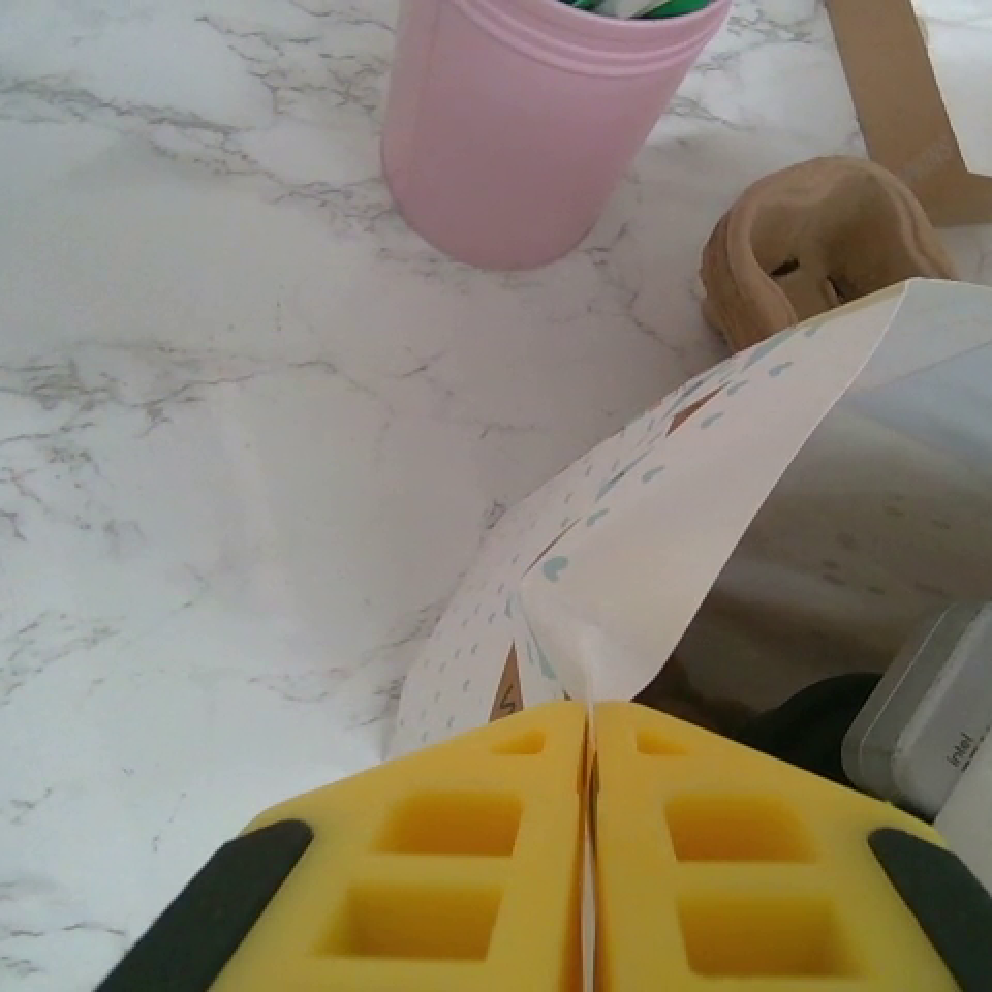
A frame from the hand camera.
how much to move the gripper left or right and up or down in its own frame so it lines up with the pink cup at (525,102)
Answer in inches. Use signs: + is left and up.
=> [+0.9, +2.2]
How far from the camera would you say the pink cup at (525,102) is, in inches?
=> 10.2
